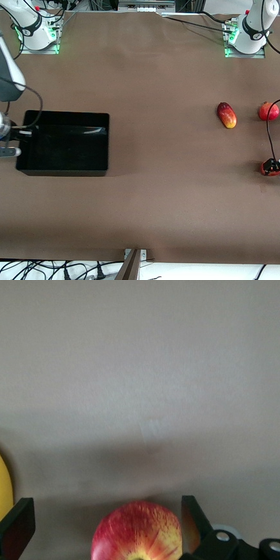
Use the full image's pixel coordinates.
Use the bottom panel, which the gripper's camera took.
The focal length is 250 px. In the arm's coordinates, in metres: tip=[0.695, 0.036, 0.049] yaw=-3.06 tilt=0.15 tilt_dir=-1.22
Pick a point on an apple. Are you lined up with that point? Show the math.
Apple: at (139, 535)
Where the gripper would land: (116, 482)
Gap right in the image ≈ 0.019 m
Gap up in the image ≈ -0.024 m
Image right, in the arm's axes = (cos(yaw), sin(yaw)) = (cos(-3.06), sin(-3.06)) = (-0.997, -0.082)
Image up, in the arm's axes = (-sin(yaw), cos(yaw)) = (0.082, -0.997)
Move = gap right × image right + gap up × image up = 0.019 × (-0.997, -0.082) + (-0.024) × (0.082, -0.997) = (-0.021, 0.022) m
New position = tip + move = (0.695, 0.036) + (-0.021, 0.022) = (0.674, 0.058) m
Length of the move = √((-0.021)² + 0.022²) = 0.030 m
Lined up (within 0.02 m)? 0.030 ≥ 0.02, so no
